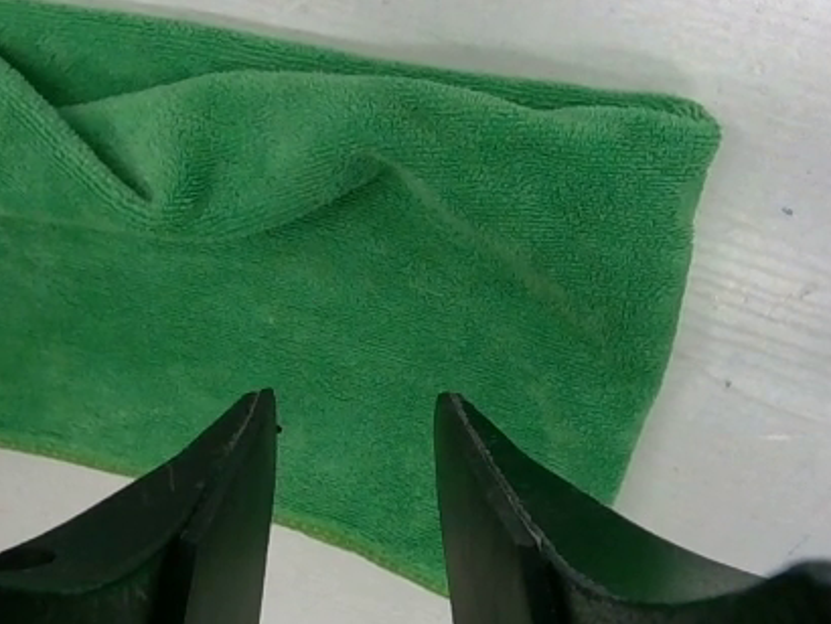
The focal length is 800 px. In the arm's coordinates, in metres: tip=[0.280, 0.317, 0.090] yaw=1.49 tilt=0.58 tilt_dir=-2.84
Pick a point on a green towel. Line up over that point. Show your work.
Green towel: pixel (71, 227)
Where the gripper would land: (416, 298)
Offset right in the image ≈ -0.096 m
Offset up in the image ≈ 0.015 m
Image right, in the arm's axes = (cos(yaw), sin(yaw)) = (cos(1.49), sin(1.49)) = (0.081, 0.997)
Image up, in the arm's axes = (-sin(yaw), cos(yaw)) = (-0.997, 0.081)
Move = offset right × image right + offset up × image up = -0.096 × (0.081, 0.997) + 0.015 × (-0.997, 0.081) = (-0.023, -0.094) m
Goal = tip + move = (0.280, 0.317) + (-0.023, -0.094) = (0.257, 0.223) m
Length of the move = √((-0.023)² + (-0.094)²) = 0.097 m
Lined up to begin with (within 0.02 m)? 0.097 ≥ 0.02, so no
